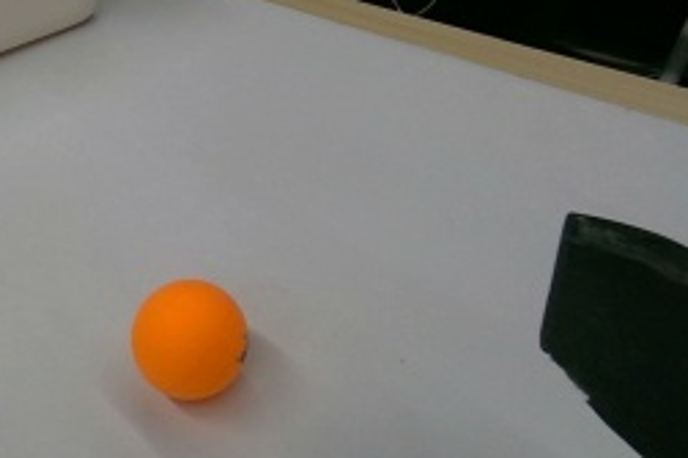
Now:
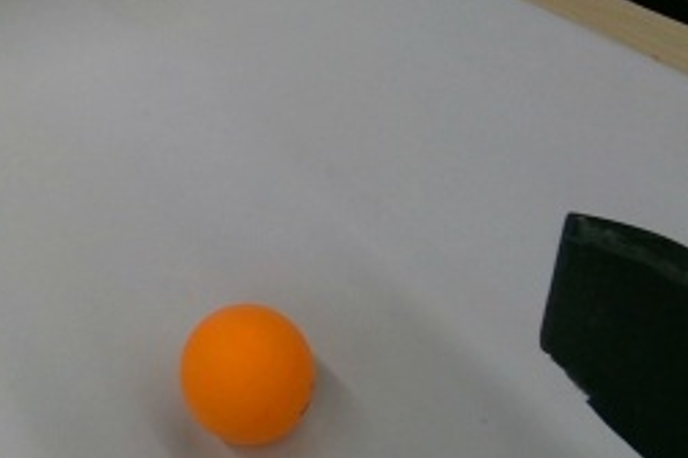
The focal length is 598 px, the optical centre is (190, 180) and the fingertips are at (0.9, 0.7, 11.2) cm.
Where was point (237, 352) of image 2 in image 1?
[179, 314]
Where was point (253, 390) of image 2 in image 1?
[193, 341]
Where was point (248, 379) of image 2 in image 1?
[189, 335]
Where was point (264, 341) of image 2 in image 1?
[203, 303]
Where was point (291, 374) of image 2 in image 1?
[228, 327]
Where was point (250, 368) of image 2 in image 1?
[191, 326]
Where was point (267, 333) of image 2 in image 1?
[204, 298]
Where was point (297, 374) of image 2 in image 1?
[233, 328]
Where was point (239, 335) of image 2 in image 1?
[180, 302]
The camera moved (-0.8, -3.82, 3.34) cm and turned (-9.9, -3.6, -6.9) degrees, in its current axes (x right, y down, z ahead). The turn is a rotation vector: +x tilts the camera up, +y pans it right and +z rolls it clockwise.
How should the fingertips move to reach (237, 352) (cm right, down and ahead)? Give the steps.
Same point in image 1: (179, 314)
Lens distortion: small
With the camera's turn undone = (179, 314) rotated by (9.9, 3.6, 6.9) degrees = (207, 209)
Shift in y = 209 - 352 = -143 px
Pixels from centre = 209 - 180 = 29 px
Depth = (focal length * move down - pixels from centre * move ahead) / shift = (598 * (-3.82) - 29 * 3.34) / (-143) = (-2284.36 - 96.86) / (-143) = -2381.22 / (-143) = 16.7 cm
Right of the camera = (x - centre x) * depth / focal length = (237 - 190) * 16.7 / 598 = 1.3 cm
Down from the camera = (y - centre y) * depth / focal length = (352 - 180) * 16.7 / 598 = 4.8 cm
From the fingertips = (right, down, depth) - fingertips = (1.3, 4.8, 16.7) - (0.9, 0.7, 11.2) = (0.4, 4.1, 5.5) cm
Would closing now pinch that exact spot? no
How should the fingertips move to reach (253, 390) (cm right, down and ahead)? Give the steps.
Same point in image 1: (193, 341)
Lens distortion: small
With the camera's turn undone = (193, 341) rotated by (9.9, 3.6, 6.9) degrees = (217, 236)
Shift in y = 236 - 390 = -154 px
Pixels from centre = 236 - 180 = 56 px
Depth = (focal length * move down - pixels from centre * move ahead) / shift = (598 * (-3.82) - 56 * 3.34) / (-154) = (-2284.36 - 187.04) / (-154) = -2471.4 / (-154) = 16.0 cm
Right of the camera = (x - centre x) * depth / focal length = (253 - 190) * 16.0 / 598 = 1.7 cm
Down from the camera = (y - centre y) * depth / focal length = (390 - 180) * 16.0 / 598 = 5.6 cm
From the fingertips = (right, down, depth) - fingertips = (1.7, 5.6, 16.0) - (0.9, 0.7, 11.2) = (0.8, 4.9, 4.8) cm
Would closing now pinch that exact spot? no
